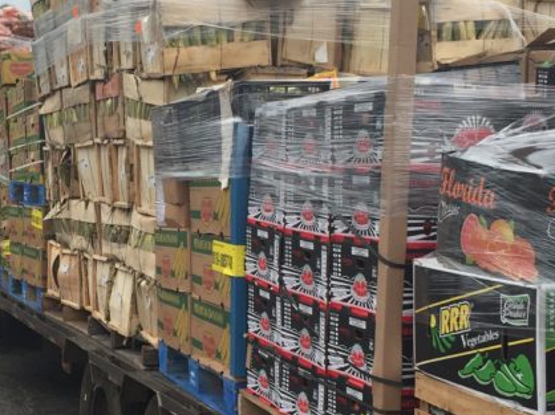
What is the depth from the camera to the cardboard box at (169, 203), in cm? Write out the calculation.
Edge pixels: (171, 177), (171, 228)
Real size across the line of sight: about 22.7 cm
Size in pixels = 228 - 177 = 51 px
Focal length: about 1020 px
Distance from the camera = focal length * real size / size in pixels = 1020 * 22.7 / 51 = 454.0 cm
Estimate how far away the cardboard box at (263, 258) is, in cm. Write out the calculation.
Edge pixels: (265, 223), (262, 283)
Real size across the line of sight: about 22.6 cm
Size in pixels = sqrt((265 - 262)^2 + (283 - 223)^2) = 60 px
Distance from the camera = focal length * real size / size in pixels = 1020 * 22.6 / 60 = 384.2 cm
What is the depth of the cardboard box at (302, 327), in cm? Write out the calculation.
Edge pixels: (280, 294), (323, 370)
Real size across the line of sight: about 30.1 cm
Size in pixels = sqrt((323 - 280)^2 + (370 - 294)^2) = 87 px
Distance from the camera = focal length * real size / size in pixels = 1020 * 30.1 / 87 = 352.9 cm
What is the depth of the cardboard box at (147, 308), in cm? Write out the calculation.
Edge pixels: (146, 279), (149, 343)
Real size across the line of sight: about 33.1 cm
Size in pixels = sqrt((149 - 146)^2 + (343 - 279)^2) = 64 px
Distance from the camera = focal length * real size / size in pixels = 1020 * 33.1 / 64 = 527.5 cm
